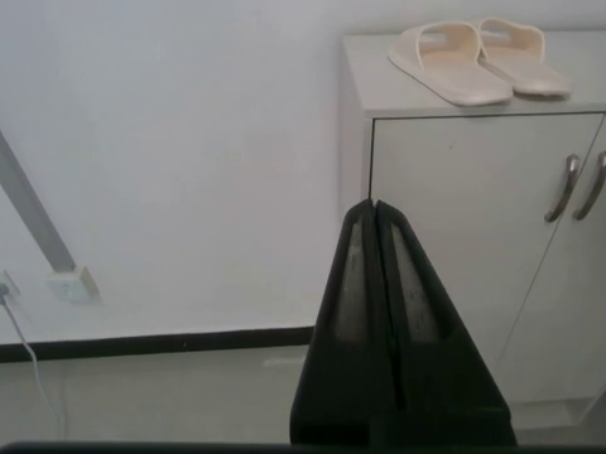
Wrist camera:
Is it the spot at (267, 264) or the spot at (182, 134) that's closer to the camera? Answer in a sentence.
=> When the spot at (267, 264) and the spot at (182, 134) are compared by distance to the camera, the closer is the spot at (182, 134).
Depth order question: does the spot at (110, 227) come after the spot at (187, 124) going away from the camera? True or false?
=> True.
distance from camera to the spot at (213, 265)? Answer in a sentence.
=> The estimated depth of the spot at (213, 265) from the camera is 0.721 m.
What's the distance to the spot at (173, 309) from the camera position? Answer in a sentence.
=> From where the picture was taken, the spot at (173, 309) is about 0.785 m away.
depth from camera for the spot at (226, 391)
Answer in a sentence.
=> The z-distance from the camera to the spot at (226, 391) is 0.799 m.
